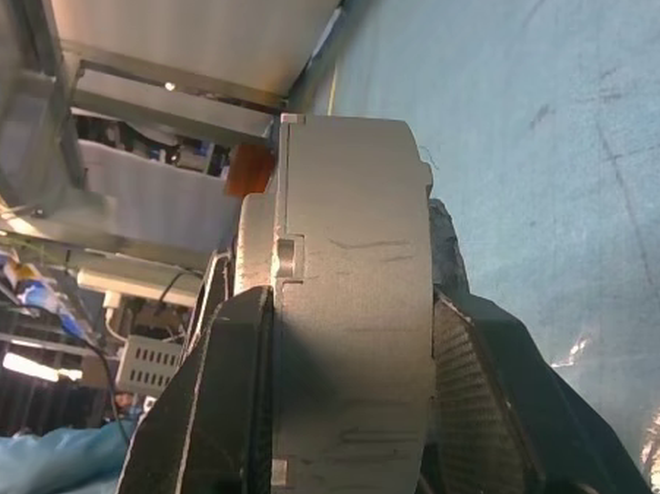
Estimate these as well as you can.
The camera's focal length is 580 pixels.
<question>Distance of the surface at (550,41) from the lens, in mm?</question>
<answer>271 mm</answer>
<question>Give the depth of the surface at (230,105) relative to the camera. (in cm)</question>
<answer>101.0 cm</answer>
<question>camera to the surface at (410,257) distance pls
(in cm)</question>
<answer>9.5 cm</answer>
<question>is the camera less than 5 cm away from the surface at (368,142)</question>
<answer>no</answer>
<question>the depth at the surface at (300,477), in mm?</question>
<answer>98 mm</answer>
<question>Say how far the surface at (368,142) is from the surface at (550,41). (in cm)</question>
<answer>20.1 cm</answer>
